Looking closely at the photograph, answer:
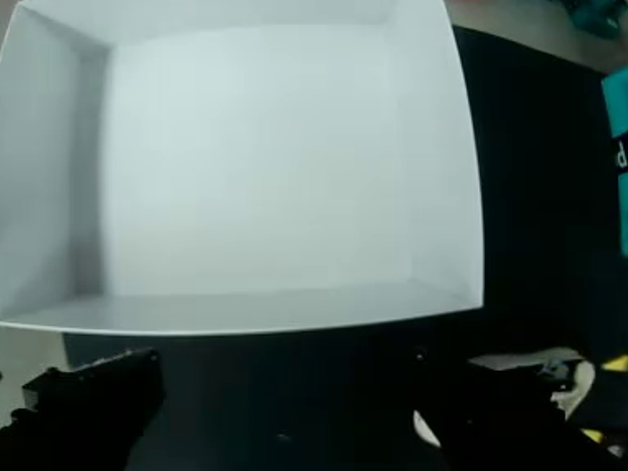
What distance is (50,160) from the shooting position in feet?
0.92

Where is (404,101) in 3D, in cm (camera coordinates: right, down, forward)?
(9.5, -13.6, 33.1)

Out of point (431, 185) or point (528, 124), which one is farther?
point (528, 124)

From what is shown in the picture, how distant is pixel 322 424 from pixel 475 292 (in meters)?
0.24

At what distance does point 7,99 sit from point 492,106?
0.52 m

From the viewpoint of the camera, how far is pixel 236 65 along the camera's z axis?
13.17 inches

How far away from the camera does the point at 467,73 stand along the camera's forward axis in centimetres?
36.2

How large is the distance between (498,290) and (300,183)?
260mm

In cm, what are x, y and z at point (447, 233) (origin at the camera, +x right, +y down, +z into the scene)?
(10.6, -0.2, 26.3)

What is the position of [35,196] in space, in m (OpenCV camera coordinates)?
(-0.269, -0.038, 0.258)

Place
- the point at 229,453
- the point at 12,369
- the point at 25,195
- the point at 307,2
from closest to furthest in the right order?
1. the point at 25,195
2. the point at 307,2
3. the point at 229,453
4. the point at 12,369

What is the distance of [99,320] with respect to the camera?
0.22 metres

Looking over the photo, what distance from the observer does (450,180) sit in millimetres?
250

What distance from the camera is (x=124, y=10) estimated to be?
0.844 ft

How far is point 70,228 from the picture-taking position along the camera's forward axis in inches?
12.62

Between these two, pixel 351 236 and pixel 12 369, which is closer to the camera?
pixel 351 236

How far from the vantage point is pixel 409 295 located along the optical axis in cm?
27.8

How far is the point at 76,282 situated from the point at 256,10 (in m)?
0.36

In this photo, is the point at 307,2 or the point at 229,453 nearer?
the point at 307,2

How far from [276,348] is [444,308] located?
188 millimetres

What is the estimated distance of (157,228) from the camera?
331mm

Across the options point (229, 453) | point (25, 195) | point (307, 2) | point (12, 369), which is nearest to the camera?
point (25, 195)

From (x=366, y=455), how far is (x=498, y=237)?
0.980 ft
